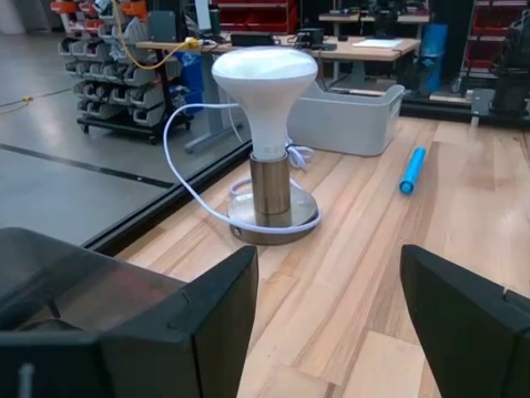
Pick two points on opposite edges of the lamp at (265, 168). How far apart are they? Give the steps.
True size ≈ 18.4 cm
Endpoints: (265, 48), (265, 243)
Size in the image = 243 - 48 = 195 px
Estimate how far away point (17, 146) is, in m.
3.068
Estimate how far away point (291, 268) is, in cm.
33.3
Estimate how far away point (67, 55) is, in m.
3.049
